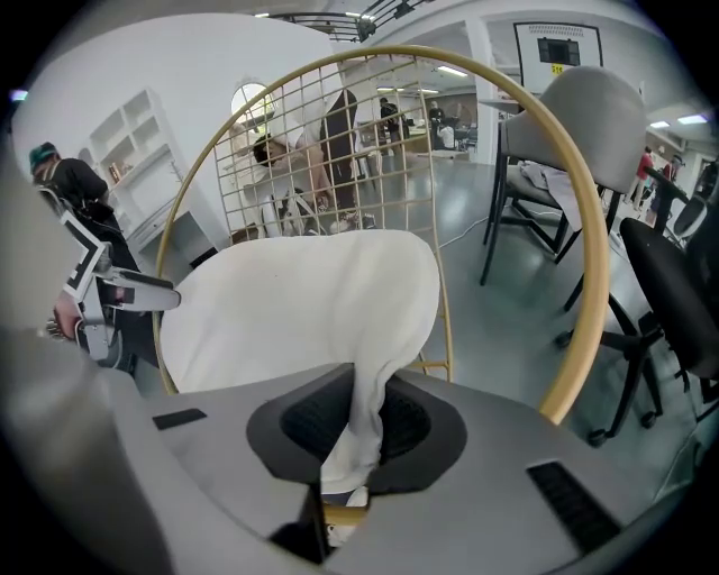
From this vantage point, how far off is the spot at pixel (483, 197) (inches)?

51.0 in

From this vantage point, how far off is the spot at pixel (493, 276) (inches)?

27.9 in

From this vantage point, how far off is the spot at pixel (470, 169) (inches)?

77.6 in

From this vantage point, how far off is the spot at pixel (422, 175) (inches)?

78.3 in

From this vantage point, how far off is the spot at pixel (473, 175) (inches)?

68.7 in

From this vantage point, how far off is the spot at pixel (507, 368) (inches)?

17.6 in

